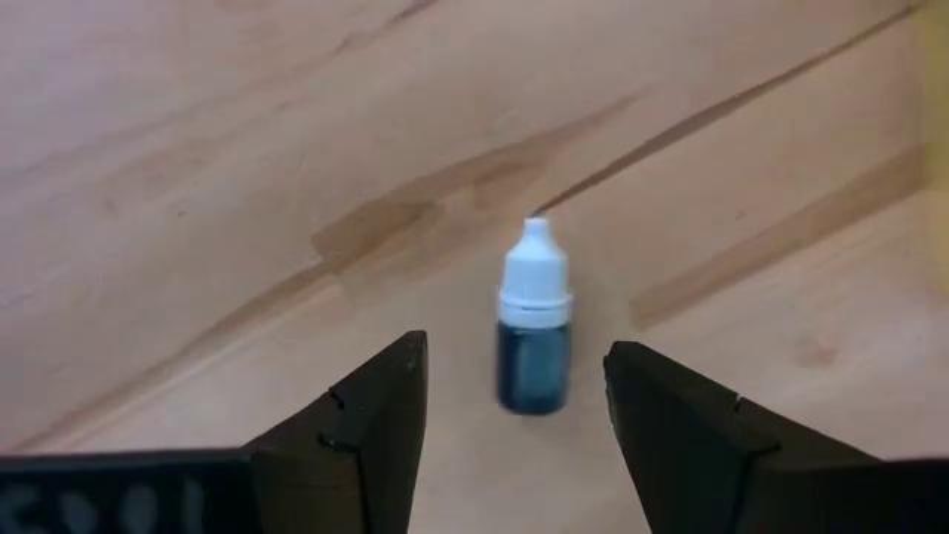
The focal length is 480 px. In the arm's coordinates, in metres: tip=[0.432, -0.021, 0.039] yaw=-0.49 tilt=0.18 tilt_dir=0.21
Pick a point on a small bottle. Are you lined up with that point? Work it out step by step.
Small bottle: at (536, 301)
Where the gripper would land: (517, 345)
Gap right in the image: about 0.004 m
Gap up in the image: about 0.010 m
Image right, in the arm's axes = (cos(yaw), sin(yaw)) = (cos(-0.49), sin(-0.49)) = (0.882, -0.471)
Image up, in the arm's axes = (-sin(yaw), cos(yaw)) = (0.471, 0.882)
Move = gap right * image right + gap up * image up = 0.004 * (0.882, -0.471) + 0.010 * (0.471, 0.882) = (0.008, 0.007) m
Target = tip + move = (0.432, -0.021) + (0.008, 0.007) = (0.440, -0.014) m
Distance to move = sqrt(0.008^2 + 0.007^2) = 0.011 m
Lined up (within 0.02 m)? 0.011 < 0.02, so yes
